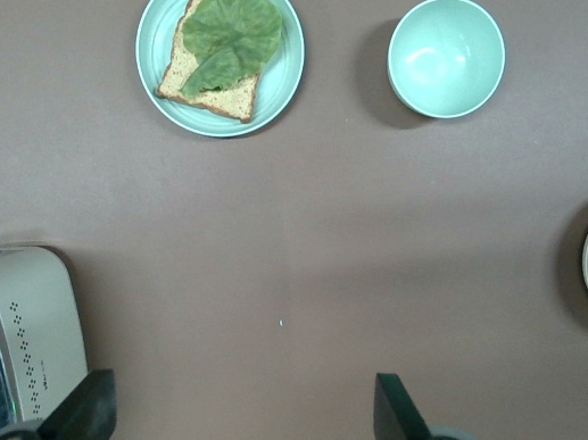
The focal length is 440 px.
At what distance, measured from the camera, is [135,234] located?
548 mm

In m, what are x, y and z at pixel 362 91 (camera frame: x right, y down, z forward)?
(0.084, -0.160, 0.558)

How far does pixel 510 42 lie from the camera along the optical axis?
0.568 metres

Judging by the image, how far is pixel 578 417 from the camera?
2.016ft

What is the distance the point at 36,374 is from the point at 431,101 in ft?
1.757

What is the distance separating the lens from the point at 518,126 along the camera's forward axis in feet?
1.893

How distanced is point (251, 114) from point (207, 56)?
0.083 meters

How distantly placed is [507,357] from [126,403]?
513 mm

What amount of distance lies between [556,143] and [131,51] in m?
0.549

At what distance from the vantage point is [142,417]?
568 millimetres

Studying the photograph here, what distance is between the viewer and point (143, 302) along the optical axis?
0.556m

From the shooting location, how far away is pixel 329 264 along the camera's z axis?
22.47 inches

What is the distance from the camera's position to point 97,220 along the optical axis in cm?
54.3

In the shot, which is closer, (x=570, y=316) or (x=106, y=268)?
(x=106, y=268)

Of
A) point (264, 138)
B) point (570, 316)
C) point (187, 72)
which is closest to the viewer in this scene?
point (187, 72)

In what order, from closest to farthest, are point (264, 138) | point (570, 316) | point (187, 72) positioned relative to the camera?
point (187, 72), point (264, 138), point (570, 316)

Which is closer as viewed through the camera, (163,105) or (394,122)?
(163,105)

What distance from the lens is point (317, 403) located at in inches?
22.98

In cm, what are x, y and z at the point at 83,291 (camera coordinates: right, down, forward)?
(-27.0, 9.2, 54.8)

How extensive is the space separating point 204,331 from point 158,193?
7.34 inches

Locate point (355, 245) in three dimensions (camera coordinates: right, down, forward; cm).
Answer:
(7.8, 3.2, 57.2)

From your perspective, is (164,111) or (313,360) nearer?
(164,111)

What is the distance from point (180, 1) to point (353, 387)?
1.748 ft
